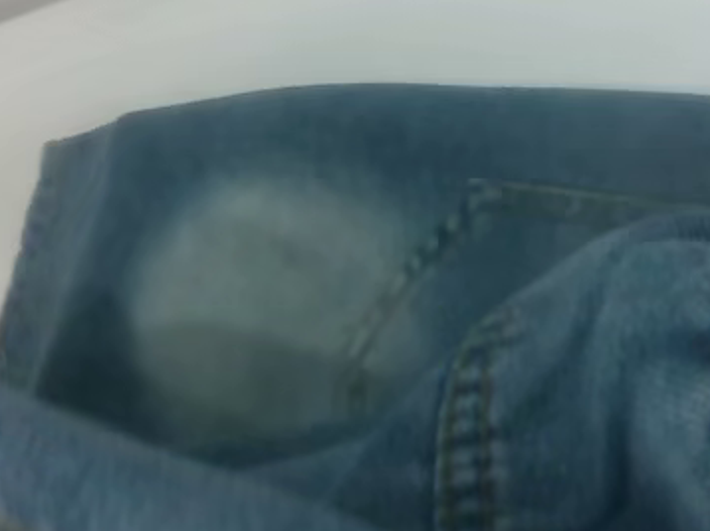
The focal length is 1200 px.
- Please identify which of pixel 705,54 and pixel 131,26 is nearest the camera.
- pixel 705,54
- Please identify which of pixel 326,18 and pixel 30,24 is nearest the camera.
- pixel 326,18
- Please identify which of pixel 18,127 and pixel 183,30 is nearest the camera.
- pixel 183,30
- how far pixel 131,26 from pixel 326,18
- approx. 15.0 cm
